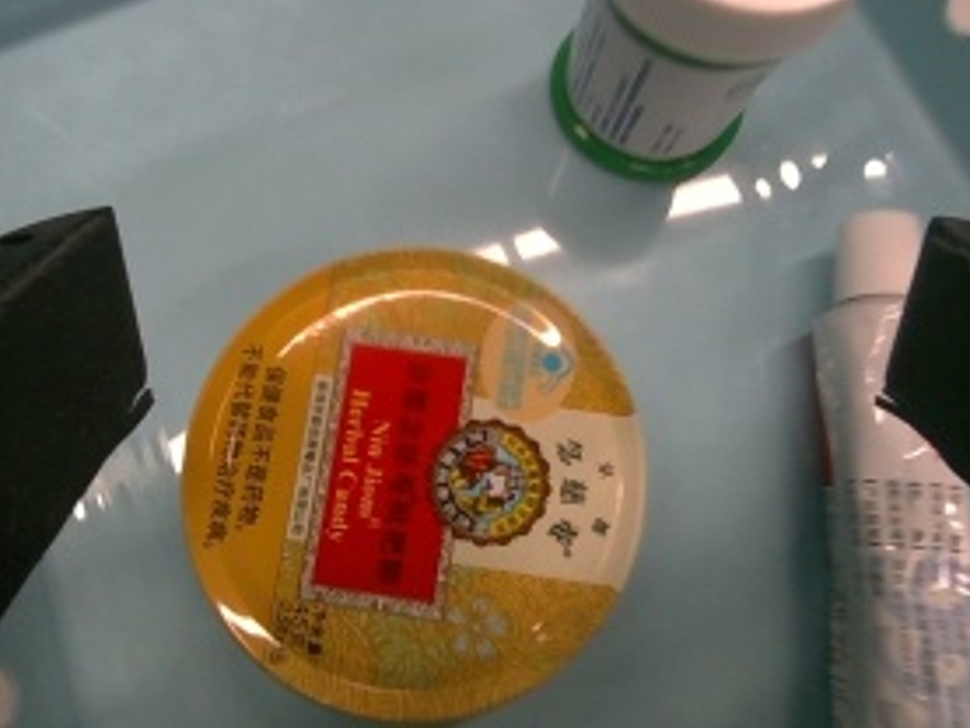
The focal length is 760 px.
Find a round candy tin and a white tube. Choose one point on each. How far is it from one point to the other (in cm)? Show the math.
Round candy tin: pixel (414, 460), depth ≈ 11.5 cm
White tube: pixel (901, 603), depth ≈ 11.2 cm
Gap in the image plane ≈ 7.5 cm
Depth gap = 11.5 − 11.2 = 0.3 cm
Distance = √(gap in the image plane² + depth gap²) = √(7.5² + 0.3²) = 7.5 cm
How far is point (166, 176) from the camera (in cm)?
15.3
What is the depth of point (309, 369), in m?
0.12
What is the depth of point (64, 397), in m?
0.07
